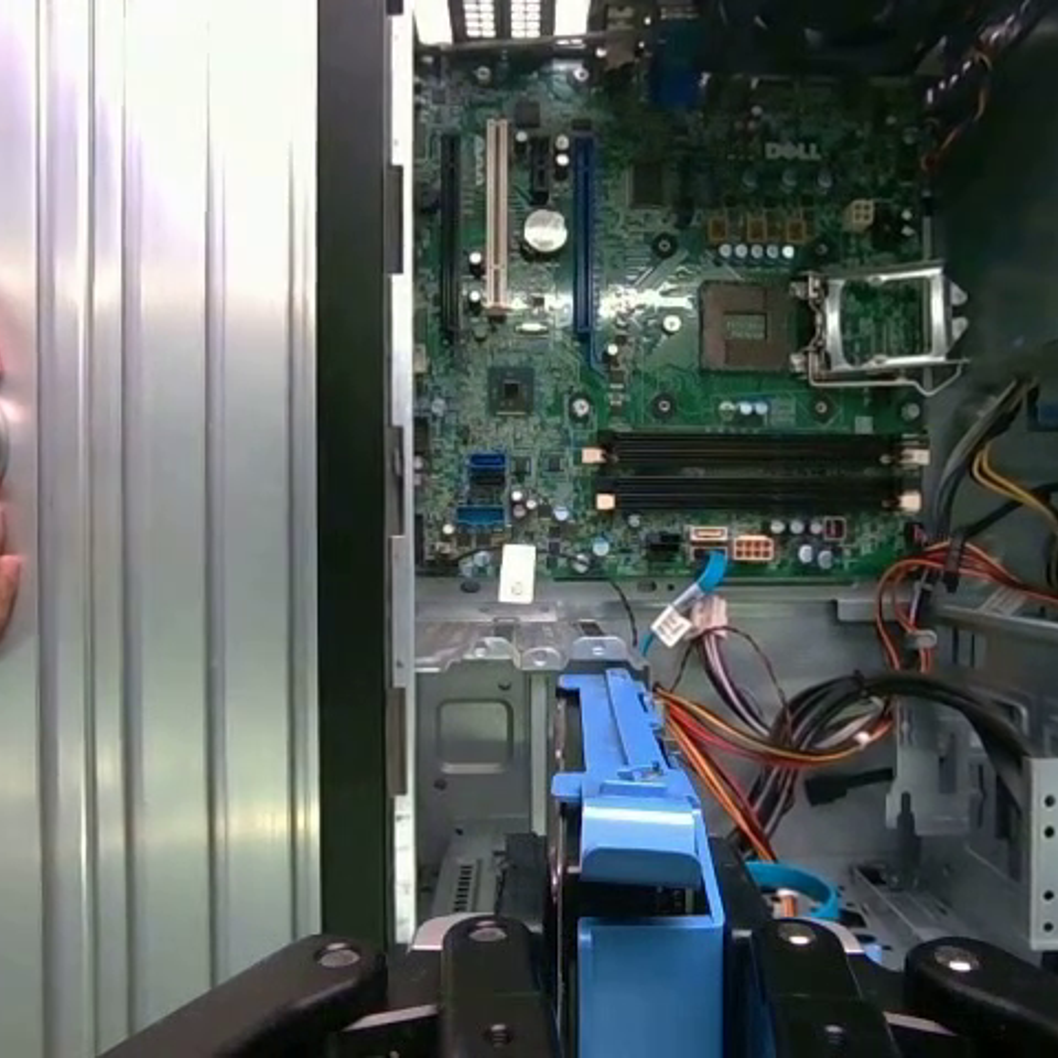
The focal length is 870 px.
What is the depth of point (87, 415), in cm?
41.3
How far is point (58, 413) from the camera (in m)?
0.412
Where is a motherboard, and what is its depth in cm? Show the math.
Location: (620, 417)
Endpoints: (665, 575), (671, 106)
Apparent size = sqrt((671 - 665)^2 + (575 - 106)^2) = 469 px
Actual size: about 22.0 cm
Depth = focal length * actual size / apparent size = 870 * 22.0 / 469 = 40.8 cm
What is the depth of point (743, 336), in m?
0.408
